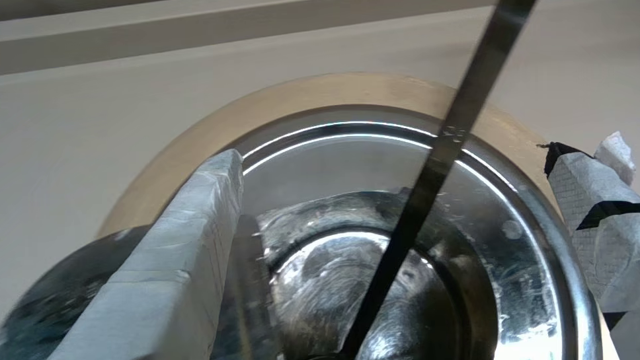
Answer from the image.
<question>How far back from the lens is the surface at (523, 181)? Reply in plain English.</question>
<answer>The depth of the surface at (523, 181) is 23.1 cm.</answer>
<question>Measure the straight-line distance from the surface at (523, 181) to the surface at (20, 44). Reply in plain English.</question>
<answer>The straight-line distance between the surface at (523, 181) and the surface at (20, 44) is 29.9 cm.</answer>
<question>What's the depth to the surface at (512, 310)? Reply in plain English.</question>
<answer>The camera is separated from the surface at (512, 310) by 20.7 cm.</answer>
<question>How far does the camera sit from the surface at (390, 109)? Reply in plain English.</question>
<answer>The depth of the surface at (390, 109) is 25.6 cm.</answer>
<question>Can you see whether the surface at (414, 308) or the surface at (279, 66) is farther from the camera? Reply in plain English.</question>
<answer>Of the surface at (414, 308) and the surface at (279, 66), the one farther from the camera is the surface at (279, 66).</answer>
